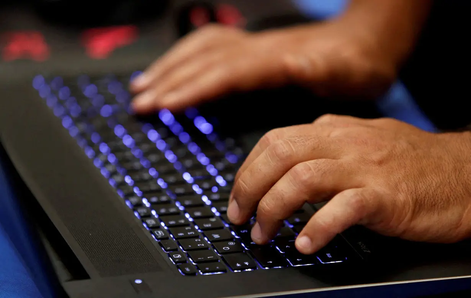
Query: Give the depth of the keyboard key at 268,256 relative to the camera.
[1] 34.2 cm
[2] 54.1 cm
Result: 2
Query: What is the Euclidean distance between the keyboard key at 268,256 and the laptop keyboard at 174,178?
[1] 33.5 cm
[2] 11.6 cm
[3] 6.9 cm
[4] 19.7 cm
Result: 2
Query: What's the distance to the laptop keyboard at 174,178 from the camera position?
[1] 109.9 cm
[2] 62.7 cm
Result: 2
